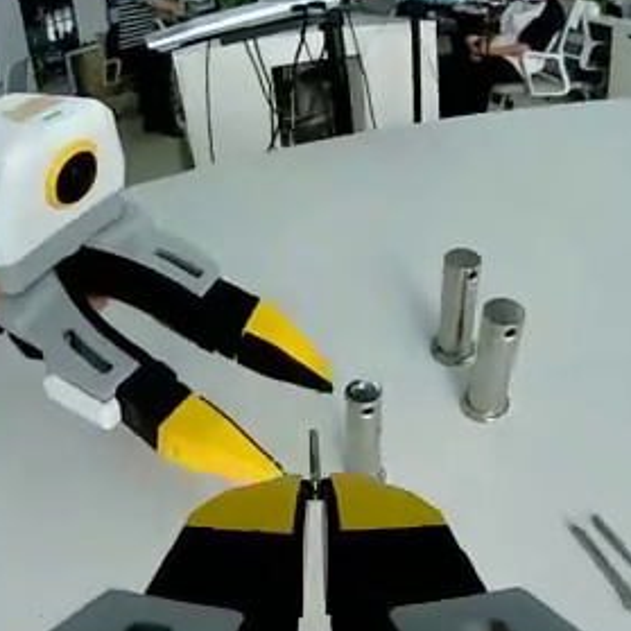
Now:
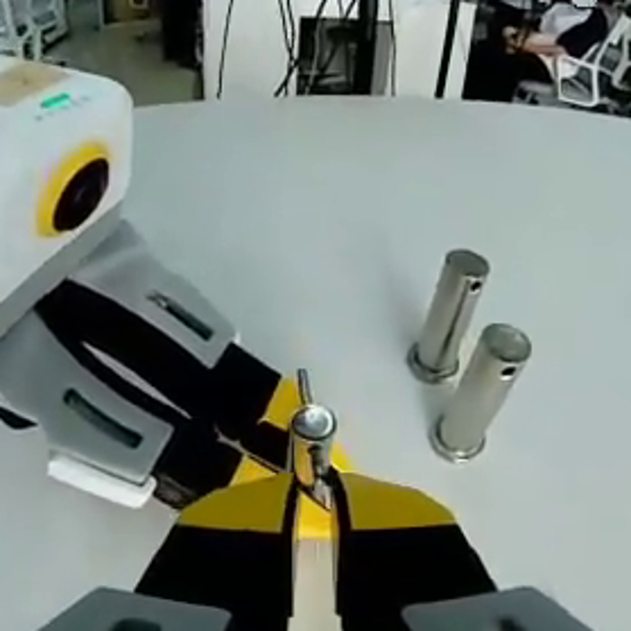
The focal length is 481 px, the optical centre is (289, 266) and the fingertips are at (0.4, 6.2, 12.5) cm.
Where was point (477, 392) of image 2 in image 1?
[490, 358]
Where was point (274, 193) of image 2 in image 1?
[285, 237]
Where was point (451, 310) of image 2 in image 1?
[457, 301]
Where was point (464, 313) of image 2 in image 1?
[469, 300]
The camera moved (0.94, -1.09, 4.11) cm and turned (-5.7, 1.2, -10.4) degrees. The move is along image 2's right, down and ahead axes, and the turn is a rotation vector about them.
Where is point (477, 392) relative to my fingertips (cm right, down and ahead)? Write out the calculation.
Same point in image 1: (490, 358)
Lens distortion: large, but it has little effect on this depth
Corrected for the turn = (490, 358) rotated by (5.7, -1.2, 10.4) degrees = (460, 342)
Disparity in y = 342 - 392 = -50 px
Pixels from centre = 342 - 266 = 76 px
Depth = (focal length × move down - pixels from centre × move ahead) / disparity = (481 × (-1.09) - 76 × 4.11) / (-50) = (-524.29 - 312.36) / (-50) = -836.65 / (-50) = 16.7 cm
Right of the camera ≈ 7.1 cm
Down from the camera ≈ 4.8 cm
From the fingertips = (right, down, depth) - fingertips = (7.1, 4.8, 16.7) - (0.4, 6.2, 12.5) = (6.7, -1.4, 4.2) cm
Between the fingers? no
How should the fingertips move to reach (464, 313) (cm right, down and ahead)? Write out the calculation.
Same point in image 1: (469, 300)
Lens distortion: small
Corrected for the turn = (469, 300) rotated by (5.7, -1.2, 10.4) degrees = (452, 283)
Disparity in y = 283 - 313 = -30 px
Pixels from centre = 283 - 266 = 17 px
Depth = (focal length × move down - pixels from centre × move ahead) / disparity = (481 × (-1.09) - 17 × 4.11) / (-30) = (-524.29 - 69.87) / (-30) = -594.16 / (-30) = 19.8 cm
Right of the camera ≈ 7.6 cm
Down from the camera ≈ 2.0 cm
From the fingertips = (right, down, depth) - fingertips = (7.6, 2.0, 19.8) - (0.4, 6.2, 12.5) = (7.2, -4.2, 7.3) cm
Between the fingers? no
